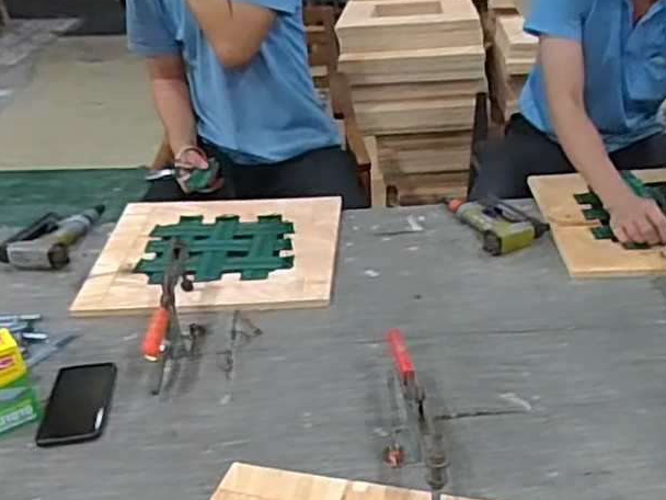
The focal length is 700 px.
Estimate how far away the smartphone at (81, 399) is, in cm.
95.0
